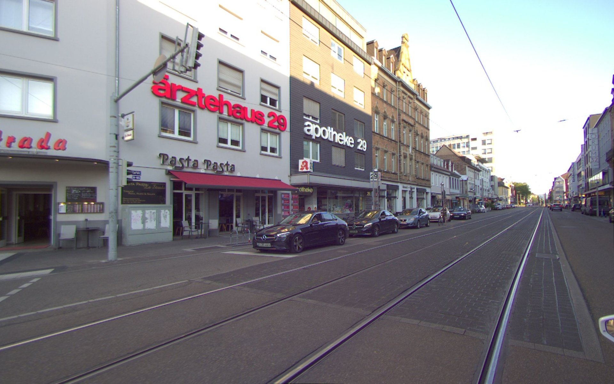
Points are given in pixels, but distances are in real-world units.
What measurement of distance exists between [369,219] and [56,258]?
12917 millimetres

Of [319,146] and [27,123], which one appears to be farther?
[319,146]

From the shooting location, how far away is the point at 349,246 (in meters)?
10.7

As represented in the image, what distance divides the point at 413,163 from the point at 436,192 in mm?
11719

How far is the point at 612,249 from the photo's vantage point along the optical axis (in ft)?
33.7

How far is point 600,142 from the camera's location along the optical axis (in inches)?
2199

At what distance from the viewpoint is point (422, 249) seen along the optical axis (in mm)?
9876

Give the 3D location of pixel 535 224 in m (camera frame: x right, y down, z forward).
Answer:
(14.47, 1.84, 20.15)

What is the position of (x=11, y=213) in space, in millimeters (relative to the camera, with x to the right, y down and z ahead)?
(-12370, 773, 13088)

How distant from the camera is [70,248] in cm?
1153

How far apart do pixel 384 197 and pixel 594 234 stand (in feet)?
71.5

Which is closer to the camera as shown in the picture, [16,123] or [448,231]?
[16,123]

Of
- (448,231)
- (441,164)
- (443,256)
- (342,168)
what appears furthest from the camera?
(441,164)

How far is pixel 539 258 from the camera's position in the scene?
8.24 metres

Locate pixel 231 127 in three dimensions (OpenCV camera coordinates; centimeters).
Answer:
(-463, -382, 1866)

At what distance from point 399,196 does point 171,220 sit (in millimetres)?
29762

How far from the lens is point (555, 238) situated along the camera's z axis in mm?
12472

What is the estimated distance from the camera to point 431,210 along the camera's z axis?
29.9 meters

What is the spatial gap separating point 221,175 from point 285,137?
21.7 feet

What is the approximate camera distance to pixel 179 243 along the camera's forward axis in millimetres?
13068

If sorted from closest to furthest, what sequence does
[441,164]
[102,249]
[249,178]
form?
1. [102,249]
2. [249,178]
3. [441,164]

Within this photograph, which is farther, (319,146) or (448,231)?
(319,146)

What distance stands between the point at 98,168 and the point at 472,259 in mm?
13838
